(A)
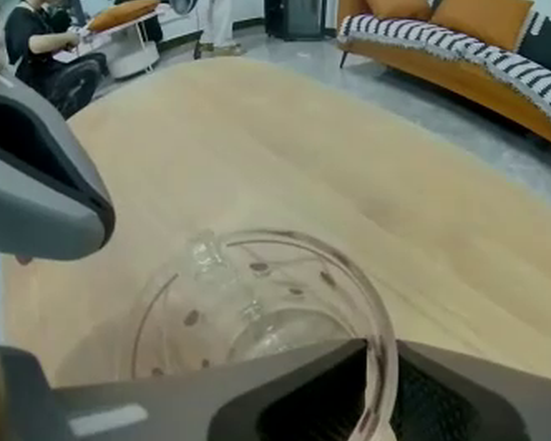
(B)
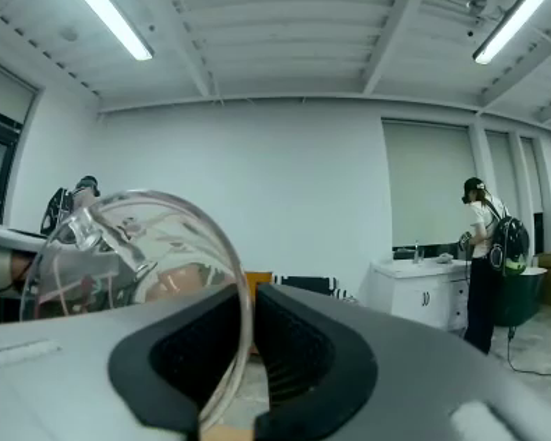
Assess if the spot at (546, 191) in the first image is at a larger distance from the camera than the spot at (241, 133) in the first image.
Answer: Yep
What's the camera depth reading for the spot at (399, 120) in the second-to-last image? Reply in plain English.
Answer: Its depth is about 27.7 cm.
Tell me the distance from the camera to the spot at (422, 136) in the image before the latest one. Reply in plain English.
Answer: The depth is 25.0 cm.
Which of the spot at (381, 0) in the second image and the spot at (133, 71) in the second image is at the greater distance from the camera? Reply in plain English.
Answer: My answer is the spot at (133, 71) in the second image.
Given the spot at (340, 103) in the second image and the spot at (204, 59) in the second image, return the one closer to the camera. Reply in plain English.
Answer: The spot at (204, 59) in the second image.
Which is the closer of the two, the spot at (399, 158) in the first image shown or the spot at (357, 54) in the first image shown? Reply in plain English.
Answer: The spot at (399, 158) in the first image shown, by the look of it.
